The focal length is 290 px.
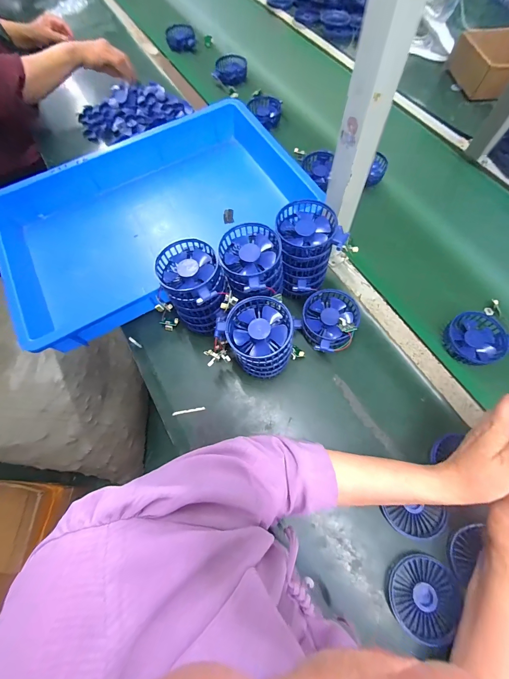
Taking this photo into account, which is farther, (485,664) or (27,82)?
(27,82)

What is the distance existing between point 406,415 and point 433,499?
0.17m

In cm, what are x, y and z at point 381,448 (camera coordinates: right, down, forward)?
(19.5, 16.7, 44.6)

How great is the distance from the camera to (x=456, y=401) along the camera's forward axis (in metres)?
0.45

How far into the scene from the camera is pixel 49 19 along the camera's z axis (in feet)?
2.71

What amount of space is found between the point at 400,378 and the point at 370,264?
1.101 feet

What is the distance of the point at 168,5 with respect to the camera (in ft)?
3.17

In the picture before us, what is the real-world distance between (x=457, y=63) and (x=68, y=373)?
1332mm

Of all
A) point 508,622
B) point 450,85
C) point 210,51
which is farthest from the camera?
point 210,51

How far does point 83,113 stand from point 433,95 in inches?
36.99

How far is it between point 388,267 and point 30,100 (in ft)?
3.06

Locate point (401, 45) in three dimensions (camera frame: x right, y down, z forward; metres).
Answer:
(0.146, -0.293, 0.290)

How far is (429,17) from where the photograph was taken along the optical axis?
30.51 inches

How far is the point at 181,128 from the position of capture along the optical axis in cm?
65.1

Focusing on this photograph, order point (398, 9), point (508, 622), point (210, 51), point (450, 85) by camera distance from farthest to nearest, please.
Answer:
point (210, 51), point (450, 85), point (508, 622), point (398, 9)

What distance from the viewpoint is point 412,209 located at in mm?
636

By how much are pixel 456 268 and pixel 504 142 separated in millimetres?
298

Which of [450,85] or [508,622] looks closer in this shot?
[508,622]

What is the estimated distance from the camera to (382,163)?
629mm

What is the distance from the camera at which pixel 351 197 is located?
1.466 ft

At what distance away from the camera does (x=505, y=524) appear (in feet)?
0.99

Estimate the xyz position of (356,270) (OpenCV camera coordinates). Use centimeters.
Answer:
(19.4, -13.1, 55.5)

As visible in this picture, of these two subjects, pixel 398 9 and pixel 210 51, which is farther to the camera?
pixel 210 51
